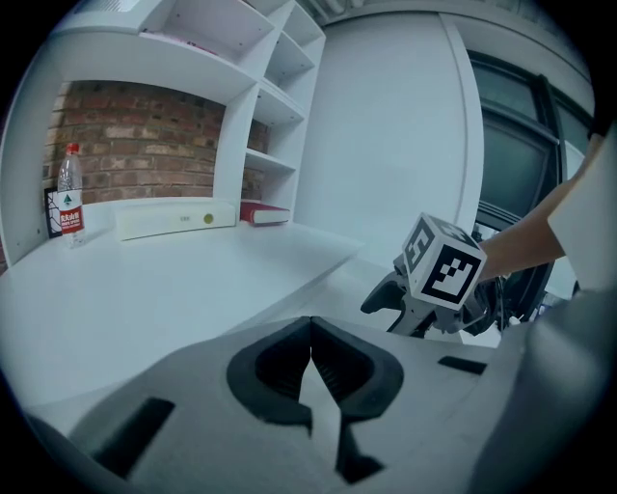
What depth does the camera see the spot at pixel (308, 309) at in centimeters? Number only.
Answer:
32.2
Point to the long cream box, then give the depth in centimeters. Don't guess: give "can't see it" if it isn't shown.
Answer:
(173, 219), 28.0 cm
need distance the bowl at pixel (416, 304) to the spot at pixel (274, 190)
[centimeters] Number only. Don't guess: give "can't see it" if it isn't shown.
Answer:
can't see it
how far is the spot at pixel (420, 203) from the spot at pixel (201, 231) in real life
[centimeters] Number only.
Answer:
91.0
